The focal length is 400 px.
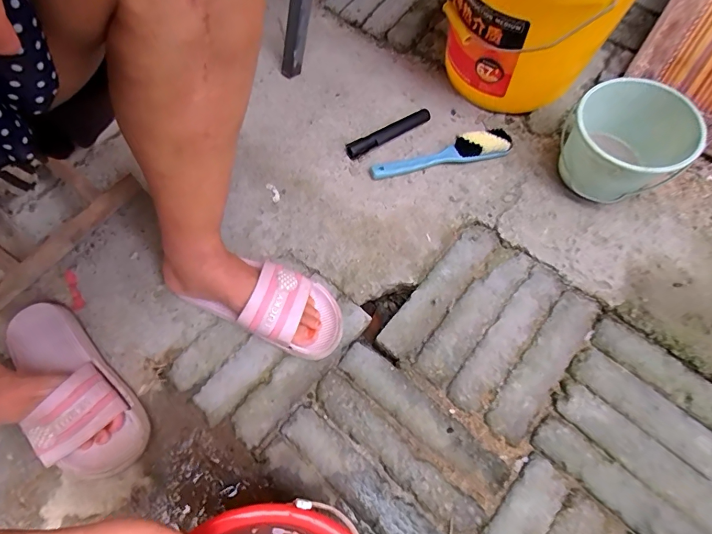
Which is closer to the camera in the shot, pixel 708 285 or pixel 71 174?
pixel 71 174

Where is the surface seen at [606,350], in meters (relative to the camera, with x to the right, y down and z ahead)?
(0.329, 0.110, 0.551)

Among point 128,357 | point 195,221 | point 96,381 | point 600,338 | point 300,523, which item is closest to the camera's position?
point 300,523

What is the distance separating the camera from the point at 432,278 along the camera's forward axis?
575 mm

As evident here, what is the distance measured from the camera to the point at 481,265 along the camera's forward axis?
587 mm

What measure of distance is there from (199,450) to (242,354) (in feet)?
0.40

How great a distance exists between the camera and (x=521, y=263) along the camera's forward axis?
59.1 centimetres

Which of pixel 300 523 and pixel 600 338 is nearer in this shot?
pixel 300 523

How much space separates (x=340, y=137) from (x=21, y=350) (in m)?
0.53

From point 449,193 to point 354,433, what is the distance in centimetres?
38.1

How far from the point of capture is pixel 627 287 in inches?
22.83

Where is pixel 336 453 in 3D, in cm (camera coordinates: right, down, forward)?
(-2.4, 22.0, 47.1)

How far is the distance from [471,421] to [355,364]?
159 millimetres

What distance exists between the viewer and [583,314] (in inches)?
22.45

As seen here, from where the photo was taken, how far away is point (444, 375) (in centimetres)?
52.2

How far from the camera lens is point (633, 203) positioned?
64.2 cm

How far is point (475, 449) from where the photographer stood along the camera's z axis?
0.49 metres

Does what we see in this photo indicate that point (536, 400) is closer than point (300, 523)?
No

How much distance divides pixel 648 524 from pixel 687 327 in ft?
0.83

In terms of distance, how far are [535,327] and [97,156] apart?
27.66 inches

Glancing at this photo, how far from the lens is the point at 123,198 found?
56.5 cm

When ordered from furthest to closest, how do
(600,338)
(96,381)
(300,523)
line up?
(600,338), (96,381), (300,523)

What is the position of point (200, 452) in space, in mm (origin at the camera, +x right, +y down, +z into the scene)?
(-185, 220, 464)
